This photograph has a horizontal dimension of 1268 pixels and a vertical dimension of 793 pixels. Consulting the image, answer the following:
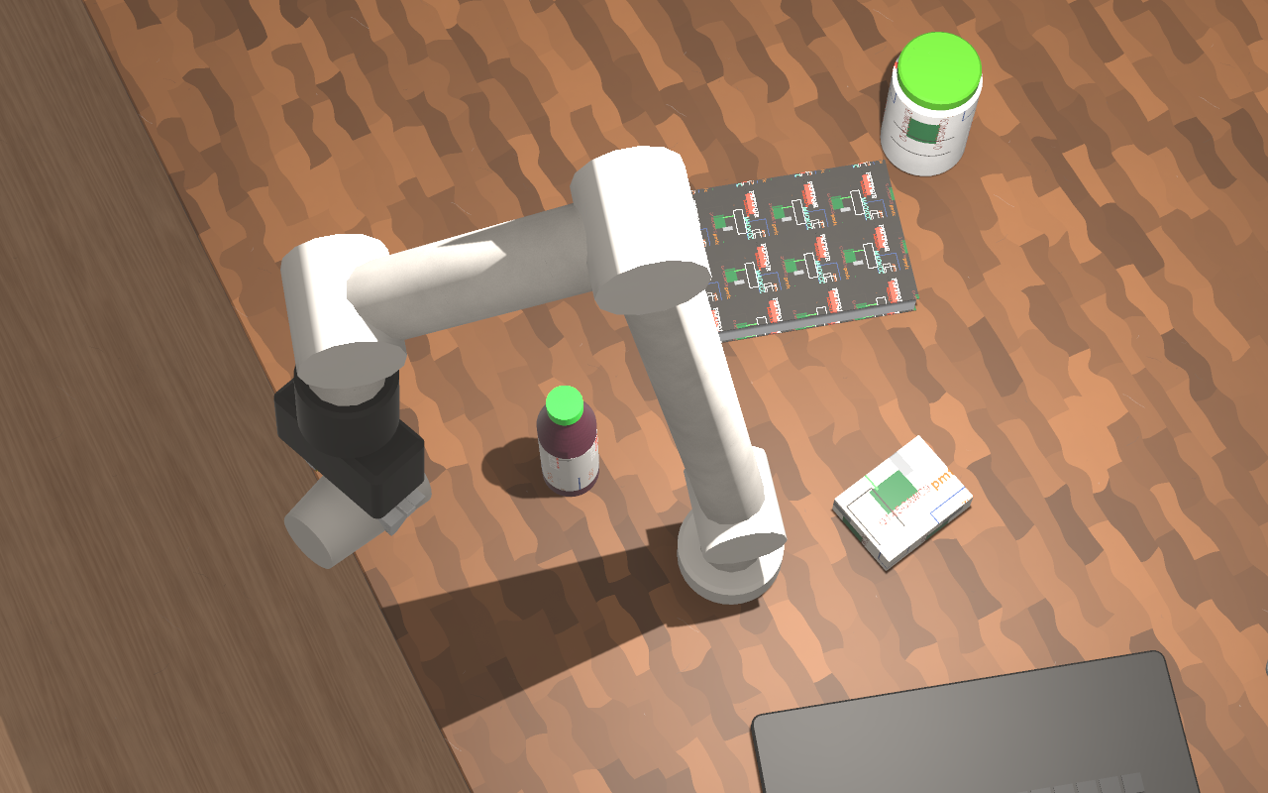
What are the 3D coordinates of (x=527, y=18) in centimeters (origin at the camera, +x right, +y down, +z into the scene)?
(-10.2, -36.1, 210.5)

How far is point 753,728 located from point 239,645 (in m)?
1.176

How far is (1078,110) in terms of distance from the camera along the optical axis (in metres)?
2.063

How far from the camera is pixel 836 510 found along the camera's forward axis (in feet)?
6.261

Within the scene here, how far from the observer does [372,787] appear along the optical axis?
2768 millimetres

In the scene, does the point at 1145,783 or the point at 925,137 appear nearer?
the point at 1145,783

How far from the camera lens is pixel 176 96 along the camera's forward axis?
2.075 m

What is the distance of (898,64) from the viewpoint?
1.934m

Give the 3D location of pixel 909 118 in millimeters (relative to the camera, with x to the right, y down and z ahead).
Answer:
(244, -246, 1949)

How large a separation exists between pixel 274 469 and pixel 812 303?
1.172 metres

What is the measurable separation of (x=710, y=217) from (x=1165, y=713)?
58.7 centimetres

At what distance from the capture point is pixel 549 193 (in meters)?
2.034

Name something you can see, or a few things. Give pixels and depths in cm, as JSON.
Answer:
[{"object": "box", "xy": [901, 503], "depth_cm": 188.9}, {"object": "bottle", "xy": [568, 442], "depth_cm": 181.2}]

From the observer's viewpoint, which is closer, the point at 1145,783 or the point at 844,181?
the point at 1145,783

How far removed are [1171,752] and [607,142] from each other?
74.5cm

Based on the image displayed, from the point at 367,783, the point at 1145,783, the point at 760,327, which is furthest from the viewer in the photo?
the point at 367,783

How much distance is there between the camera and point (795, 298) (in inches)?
77.30

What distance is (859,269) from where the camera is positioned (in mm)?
1974
